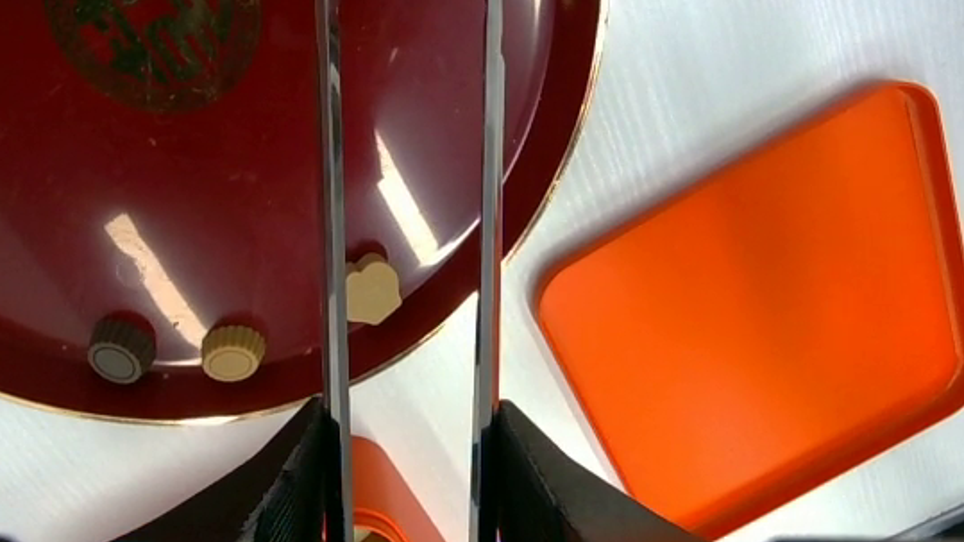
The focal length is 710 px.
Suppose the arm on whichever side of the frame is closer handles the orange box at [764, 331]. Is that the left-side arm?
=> no
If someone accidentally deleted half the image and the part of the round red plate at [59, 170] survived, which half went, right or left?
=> right
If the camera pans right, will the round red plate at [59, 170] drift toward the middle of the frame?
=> no
